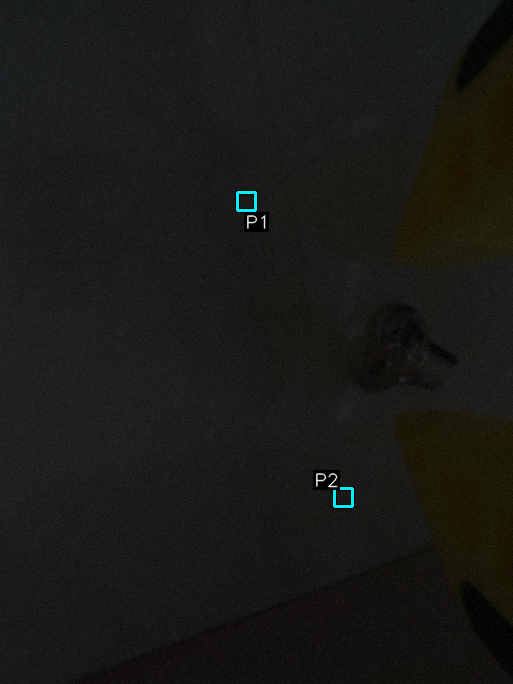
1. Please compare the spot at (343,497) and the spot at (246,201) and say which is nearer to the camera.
the spot at (246,201)
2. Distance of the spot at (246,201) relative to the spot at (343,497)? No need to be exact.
78 millimeters
